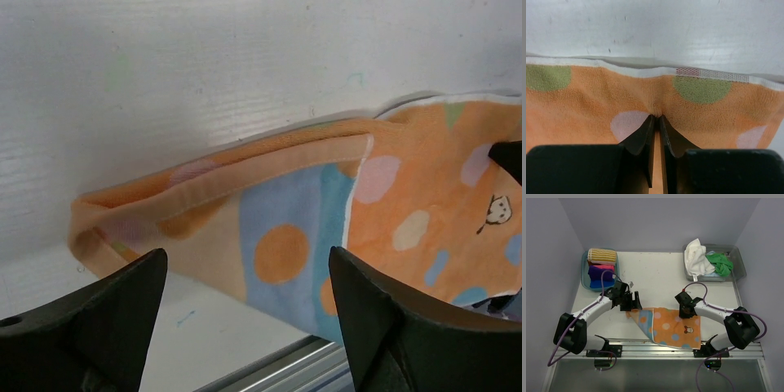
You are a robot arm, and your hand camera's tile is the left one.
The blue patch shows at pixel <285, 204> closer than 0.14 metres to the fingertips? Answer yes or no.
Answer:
yes
